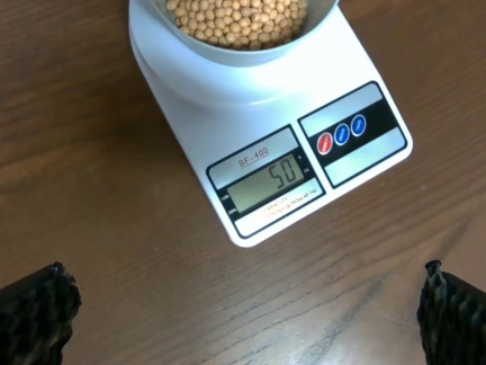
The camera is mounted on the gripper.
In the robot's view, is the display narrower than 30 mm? yes
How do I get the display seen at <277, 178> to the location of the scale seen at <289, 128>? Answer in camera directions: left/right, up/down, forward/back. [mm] 9 right, 34 up, 3 forward
